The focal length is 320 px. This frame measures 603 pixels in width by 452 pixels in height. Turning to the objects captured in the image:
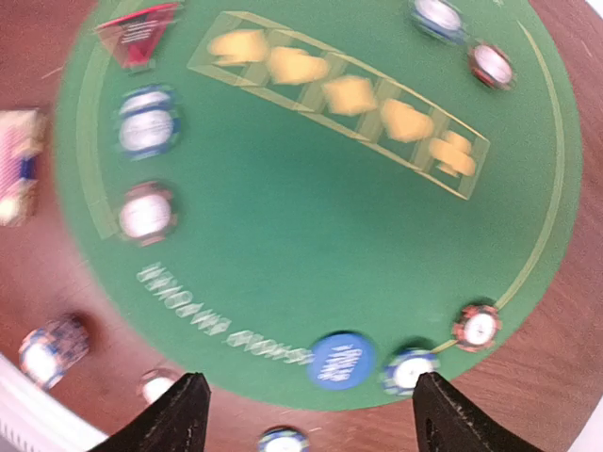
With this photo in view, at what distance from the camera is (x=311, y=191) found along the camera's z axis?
0.217m

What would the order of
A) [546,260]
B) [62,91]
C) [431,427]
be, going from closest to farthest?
[431,427] < [62,91] < [546,260]

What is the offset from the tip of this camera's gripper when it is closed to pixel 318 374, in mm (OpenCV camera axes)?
(8, 57, 127)

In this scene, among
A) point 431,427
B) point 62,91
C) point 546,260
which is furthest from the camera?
point 546,260

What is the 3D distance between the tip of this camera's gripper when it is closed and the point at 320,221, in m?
0.139

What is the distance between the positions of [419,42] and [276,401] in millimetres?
306

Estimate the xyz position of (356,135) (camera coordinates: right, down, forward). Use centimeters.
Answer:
(3.5, -6.2, 21.7)

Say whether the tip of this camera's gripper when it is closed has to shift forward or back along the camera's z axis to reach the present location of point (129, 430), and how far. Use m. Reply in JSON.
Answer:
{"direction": "back", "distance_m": 0.035}

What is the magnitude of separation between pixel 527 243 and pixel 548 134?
105 mm

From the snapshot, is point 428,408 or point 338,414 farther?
point 338,414

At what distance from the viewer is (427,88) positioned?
8.63 inches

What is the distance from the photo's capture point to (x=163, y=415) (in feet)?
0.218

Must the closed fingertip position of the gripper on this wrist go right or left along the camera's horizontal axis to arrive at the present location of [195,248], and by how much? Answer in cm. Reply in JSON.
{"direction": "left", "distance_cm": 7.9}

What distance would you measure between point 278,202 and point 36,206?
8.32 inches

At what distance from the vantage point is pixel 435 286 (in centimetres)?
22.7

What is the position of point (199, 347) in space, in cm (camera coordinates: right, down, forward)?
(-7.9, 9.1, 21.7)

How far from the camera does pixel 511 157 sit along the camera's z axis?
0.745 feet

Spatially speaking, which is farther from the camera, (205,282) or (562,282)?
(562,282)

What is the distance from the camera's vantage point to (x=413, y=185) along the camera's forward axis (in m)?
0.222

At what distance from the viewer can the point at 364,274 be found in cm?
22.2

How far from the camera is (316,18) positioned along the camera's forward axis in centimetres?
21.1

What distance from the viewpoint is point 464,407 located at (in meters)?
0.067

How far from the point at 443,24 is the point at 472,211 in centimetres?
15.1

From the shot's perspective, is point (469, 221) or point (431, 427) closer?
point (431, 427)

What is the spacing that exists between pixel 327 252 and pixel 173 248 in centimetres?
10.8

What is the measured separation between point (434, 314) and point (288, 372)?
12.0 cm

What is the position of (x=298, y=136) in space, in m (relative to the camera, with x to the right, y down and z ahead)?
(-0.006, -0.060, 0.215)
